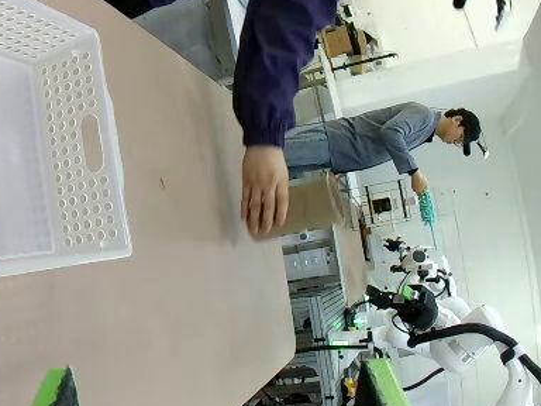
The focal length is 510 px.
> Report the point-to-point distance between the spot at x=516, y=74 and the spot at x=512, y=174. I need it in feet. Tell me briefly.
Around 3.5 feet.
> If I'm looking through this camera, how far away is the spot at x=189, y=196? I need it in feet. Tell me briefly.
Close to 3.2 feet.
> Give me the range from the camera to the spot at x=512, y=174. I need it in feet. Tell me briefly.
Around 15.8 feet.
